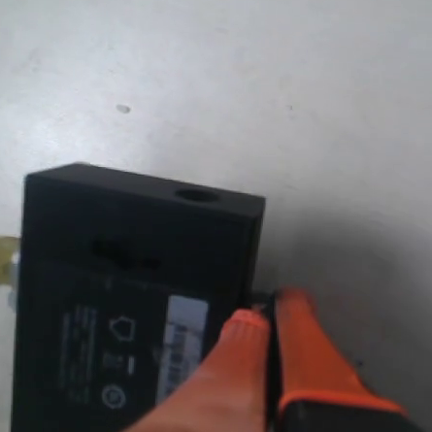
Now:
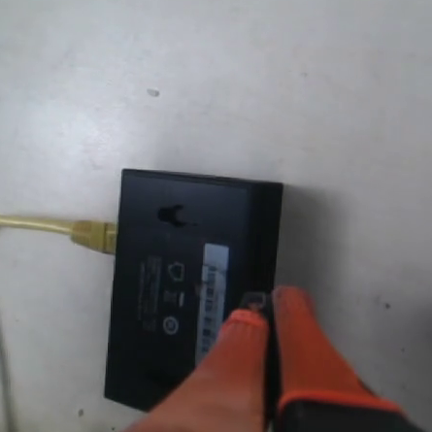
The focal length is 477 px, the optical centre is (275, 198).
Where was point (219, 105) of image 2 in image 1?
[195, 129]
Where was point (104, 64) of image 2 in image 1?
[72, 72]
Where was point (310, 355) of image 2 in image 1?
on the gripper
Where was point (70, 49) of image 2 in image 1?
[36, 51]
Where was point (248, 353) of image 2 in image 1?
on the gripper
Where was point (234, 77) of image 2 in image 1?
[214, 101]
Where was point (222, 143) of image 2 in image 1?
[195, 170]
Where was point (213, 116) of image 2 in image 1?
[187, 140]
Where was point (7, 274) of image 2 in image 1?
out of view
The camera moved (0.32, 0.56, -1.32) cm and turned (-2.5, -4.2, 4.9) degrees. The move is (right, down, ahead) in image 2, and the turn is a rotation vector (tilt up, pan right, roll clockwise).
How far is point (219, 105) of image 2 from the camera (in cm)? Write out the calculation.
Match in image 1: (195, 129)
Lens distortion: small
Without the rotation = (195, 129) rotated by (2.5, 4.2, -4.9) degrees = (224, 114)
Parallax in y = 114 - 105 = 9 px, too small to triangulate
Depth by eye ≈ 17.4 cm
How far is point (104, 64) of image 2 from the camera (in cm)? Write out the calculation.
Match in image 1: (72, 72)
Lens distortion: small
Without the rotation = (72, 72) rotated by (2.5, 4.2, -4.9) degrees = (99, 70)
Parallax in y = 70 - 64 = 6 px, too small to triangulate
Depth by eye ≈ 19.8 cm
